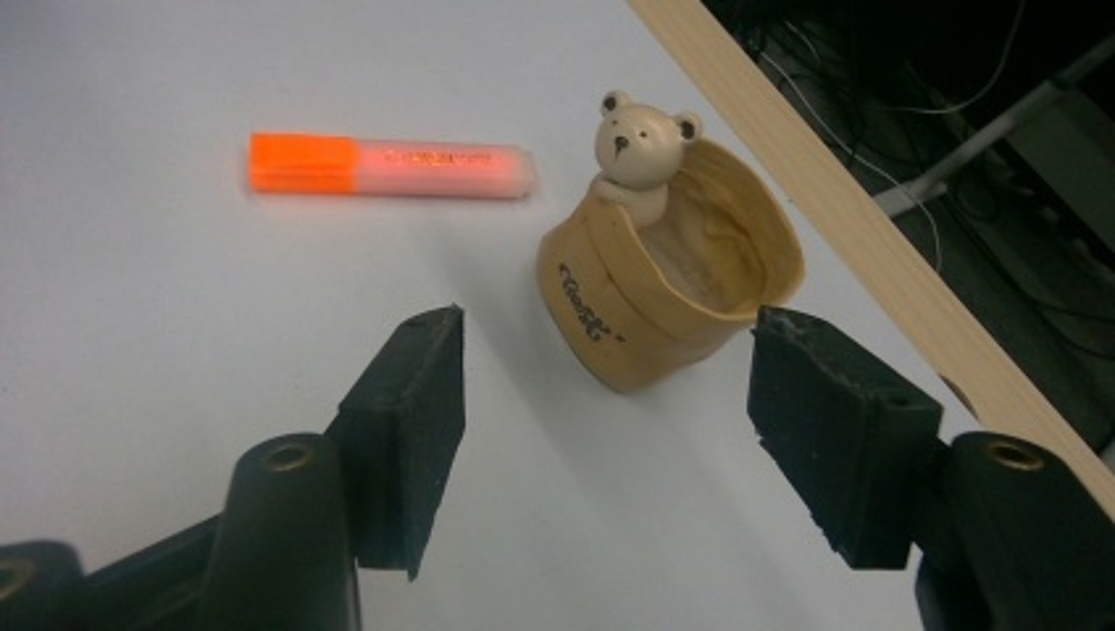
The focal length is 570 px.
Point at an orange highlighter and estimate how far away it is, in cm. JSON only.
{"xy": [301, 164], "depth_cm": 22.9}
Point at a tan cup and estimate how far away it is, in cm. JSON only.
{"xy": [653, 293], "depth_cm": 18.2}
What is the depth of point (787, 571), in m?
0.228
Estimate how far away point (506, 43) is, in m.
0.319
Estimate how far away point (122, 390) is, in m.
0.186
